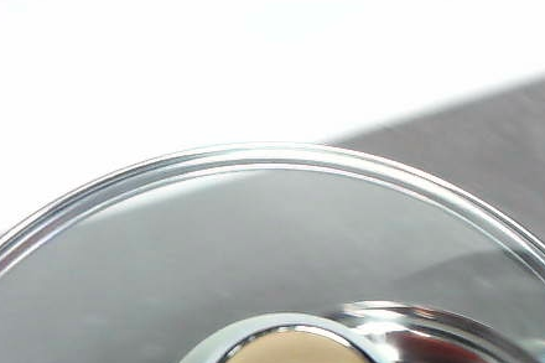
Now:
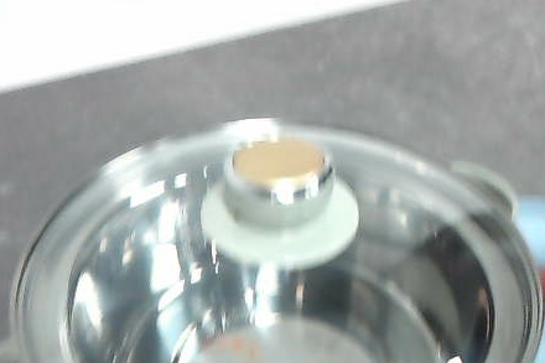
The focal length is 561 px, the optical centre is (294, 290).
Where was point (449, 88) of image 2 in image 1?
[542, 195]
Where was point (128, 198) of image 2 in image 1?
hidden
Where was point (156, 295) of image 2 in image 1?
out of view
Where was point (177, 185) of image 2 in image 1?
hidden
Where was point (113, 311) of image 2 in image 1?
out of view
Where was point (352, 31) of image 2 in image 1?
[449, 130]
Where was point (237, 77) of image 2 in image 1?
[341, 181]
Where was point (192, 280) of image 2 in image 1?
out of view
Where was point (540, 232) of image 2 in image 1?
out of view
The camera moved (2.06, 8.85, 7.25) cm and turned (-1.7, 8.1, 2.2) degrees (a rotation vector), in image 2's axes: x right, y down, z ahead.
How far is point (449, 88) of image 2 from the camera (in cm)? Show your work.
Match in image 1: (542, 195)
Lens distortion: small
Without the rotation = (542, 195) rotated by (1.7, -8.1, -2.2) degrees = (449, 175)
Shift in y = 175 − 88 = 87 px
Pixels from centre = 175 − 290 = -115 px
Depth = (focal length × move down − pixels from centre × move ahead) ÷ shift = (561 × 8.85 − (-115) × 7.25) ÷ 87 = (4964.85 − (-833.75)) ÷ 87 = 5798.6 ÷ 87 = 66.7 cm
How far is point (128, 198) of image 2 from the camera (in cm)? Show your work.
Match in image 1: hidden, so can't triangulate
Depth by eye ≈ 32.0 cm
